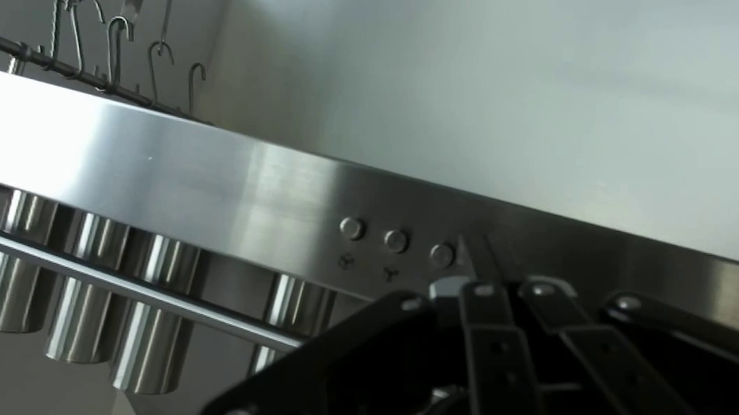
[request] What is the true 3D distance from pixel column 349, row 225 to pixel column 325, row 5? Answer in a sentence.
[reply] Measured in 3D, the distance from pixel column 349, row 225 to pixel column 325, row 5 is 625 millimetres.
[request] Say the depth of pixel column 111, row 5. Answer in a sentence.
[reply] Seen from the camera, pixel column 111, row 5 lies at a depth of 516 millimetres.
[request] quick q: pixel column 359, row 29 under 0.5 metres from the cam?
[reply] Nope
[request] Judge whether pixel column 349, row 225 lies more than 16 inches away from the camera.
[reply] Nope
